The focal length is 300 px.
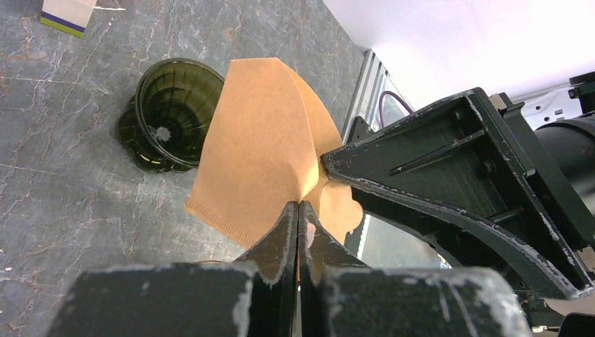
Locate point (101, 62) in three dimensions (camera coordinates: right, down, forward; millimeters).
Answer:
(-206, -109, 308)

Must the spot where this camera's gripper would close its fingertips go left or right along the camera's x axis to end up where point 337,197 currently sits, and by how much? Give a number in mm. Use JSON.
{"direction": "right", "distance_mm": 22}

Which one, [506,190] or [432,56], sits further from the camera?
[432,56]

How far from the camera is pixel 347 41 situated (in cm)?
65.9

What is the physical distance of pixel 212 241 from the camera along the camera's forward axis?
0.363 metres

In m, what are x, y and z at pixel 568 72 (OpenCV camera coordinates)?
(0.568, -0.206, 0.641)

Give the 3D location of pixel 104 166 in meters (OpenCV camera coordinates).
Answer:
(-0.194, -0.003, 0.296)

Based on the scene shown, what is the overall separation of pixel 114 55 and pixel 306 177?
0.949 feet

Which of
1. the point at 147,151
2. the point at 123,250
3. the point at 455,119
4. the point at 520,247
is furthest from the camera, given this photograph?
the point at 147,151

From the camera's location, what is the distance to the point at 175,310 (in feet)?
0.101

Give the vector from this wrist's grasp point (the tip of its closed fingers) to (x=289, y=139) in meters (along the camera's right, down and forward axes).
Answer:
(-0.005, -0.034, 0.010)

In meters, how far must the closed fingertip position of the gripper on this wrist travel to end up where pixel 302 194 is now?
0.007

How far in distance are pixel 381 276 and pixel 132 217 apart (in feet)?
1.081

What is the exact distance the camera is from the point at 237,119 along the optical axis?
172 mm

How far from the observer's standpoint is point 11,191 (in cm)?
24.6

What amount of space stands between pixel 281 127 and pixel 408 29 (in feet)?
2.023

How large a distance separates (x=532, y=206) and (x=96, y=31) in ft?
1.288

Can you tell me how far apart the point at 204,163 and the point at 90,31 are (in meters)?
0.243

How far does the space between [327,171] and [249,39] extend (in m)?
0.366

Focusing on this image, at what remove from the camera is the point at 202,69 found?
0.299 metres

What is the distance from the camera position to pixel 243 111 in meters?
0.171

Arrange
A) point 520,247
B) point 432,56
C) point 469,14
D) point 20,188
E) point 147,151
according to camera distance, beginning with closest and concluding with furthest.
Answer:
point 520,247, point 20,188, point 147,151, point 469,14, point 432,56

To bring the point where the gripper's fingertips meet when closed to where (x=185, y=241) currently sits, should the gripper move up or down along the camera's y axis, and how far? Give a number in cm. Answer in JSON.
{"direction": "down", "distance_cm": 6.2}

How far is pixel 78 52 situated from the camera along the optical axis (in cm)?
29.6

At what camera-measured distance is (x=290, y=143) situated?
0.158 meters

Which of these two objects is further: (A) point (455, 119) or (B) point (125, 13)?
(B) point (125, 13)

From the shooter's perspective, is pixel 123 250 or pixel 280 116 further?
pixel 123 250
